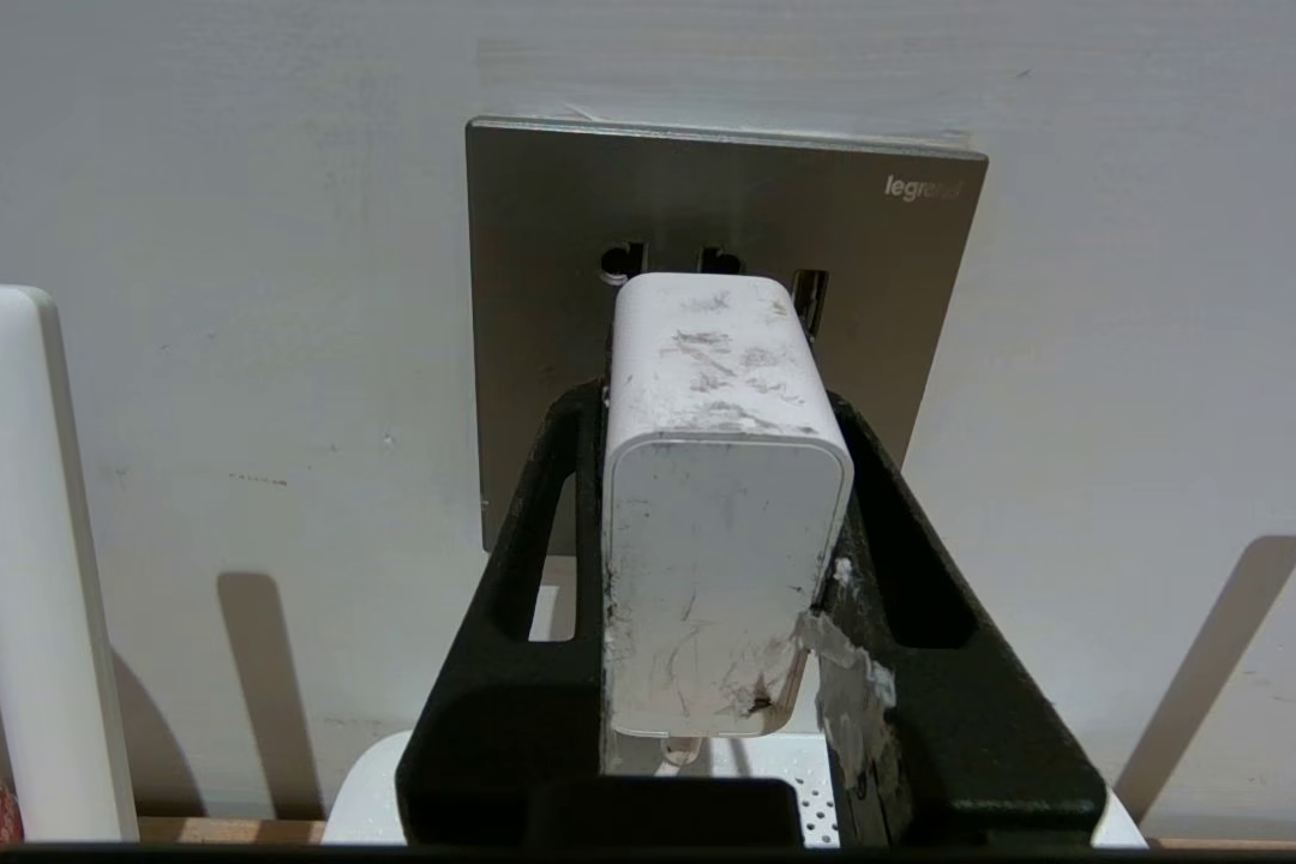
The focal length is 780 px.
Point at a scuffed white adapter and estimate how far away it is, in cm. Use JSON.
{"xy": [721, 479], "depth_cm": 9.6}
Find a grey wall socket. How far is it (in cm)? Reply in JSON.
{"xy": [547, 239], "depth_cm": 13.2}
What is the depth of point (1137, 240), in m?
0.142
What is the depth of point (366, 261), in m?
0.142
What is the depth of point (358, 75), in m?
0.126
